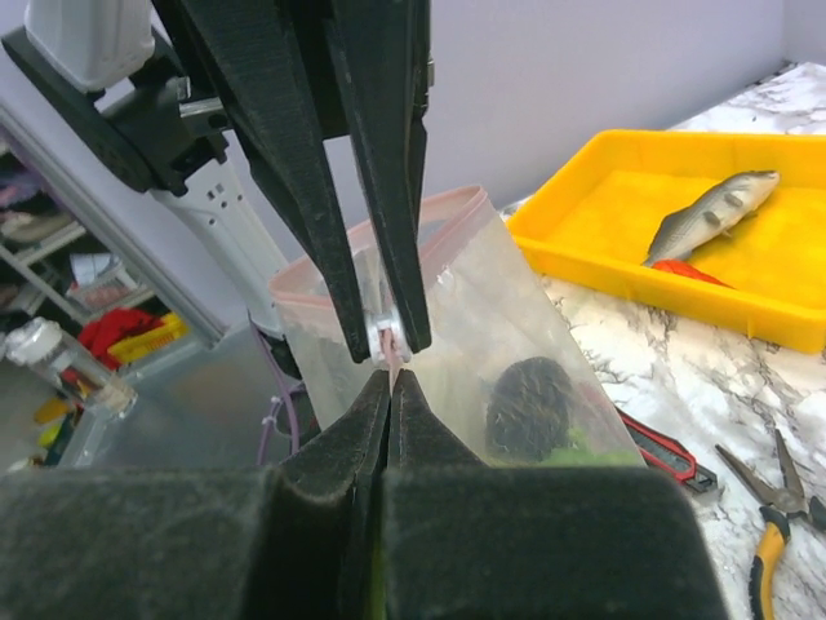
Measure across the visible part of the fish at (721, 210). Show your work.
True size: about 16.5 cm
Edges: (647, 258), (779, 174)
Size in the image = sqrt((779 - 647)^2 + (258 - 174)^2) = 156 px
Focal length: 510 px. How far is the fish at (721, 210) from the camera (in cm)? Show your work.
Depth = focal length * true size / size in the image = 510 * 16.5 / 156 = 53.9 cm
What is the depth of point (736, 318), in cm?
45.4
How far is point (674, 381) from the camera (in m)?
0.467
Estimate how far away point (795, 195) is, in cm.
55.5
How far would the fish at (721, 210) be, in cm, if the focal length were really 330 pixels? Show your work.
Depth = focal length * true size / size in the image = 330 * 16.5 / 156 = 34.9 cm
